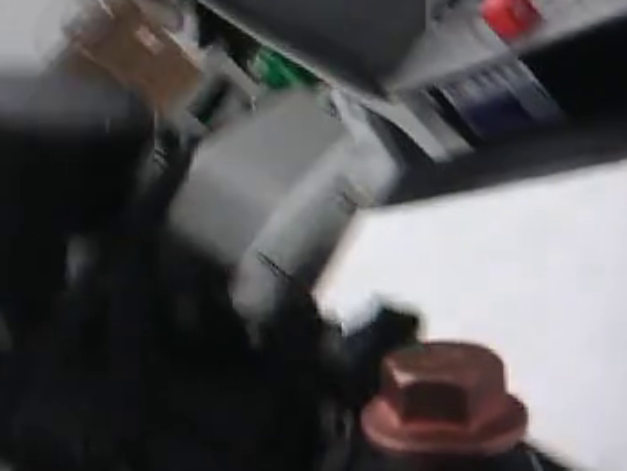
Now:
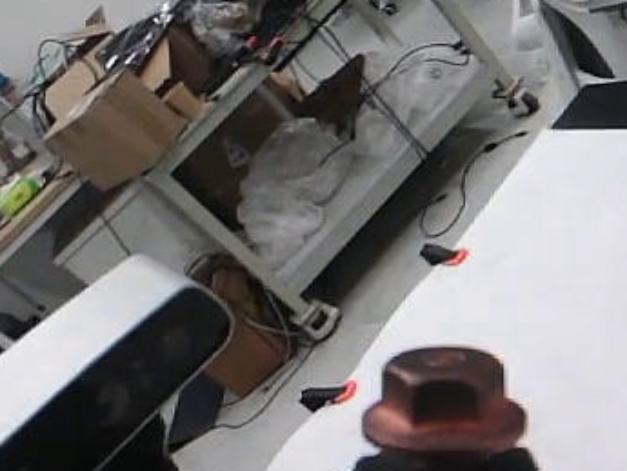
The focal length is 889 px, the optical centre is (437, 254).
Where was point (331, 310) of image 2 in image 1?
hidden
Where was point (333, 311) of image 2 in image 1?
hidden
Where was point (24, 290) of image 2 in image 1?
out of view
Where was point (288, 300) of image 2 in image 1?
hidden
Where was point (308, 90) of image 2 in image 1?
hidden
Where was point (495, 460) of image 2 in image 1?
on the gripper
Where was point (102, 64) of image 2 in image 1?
out of view
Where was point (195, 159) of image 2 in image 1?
out of view
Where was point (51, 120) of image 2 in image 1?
out of view
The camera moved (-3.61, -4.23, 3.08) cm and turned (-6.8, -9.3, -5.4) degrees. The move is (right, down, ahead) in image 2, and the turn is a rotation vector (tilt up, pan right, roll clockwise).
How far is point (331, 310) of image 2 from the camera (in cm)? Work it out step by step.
In image 1: hidden, so can't triangulate
Depth ≈ 266.7 cm
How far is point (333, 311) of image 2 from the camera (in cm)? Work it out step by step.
In image 1: hidden, so can't triangulate
Depth ≈ 266.1 cm
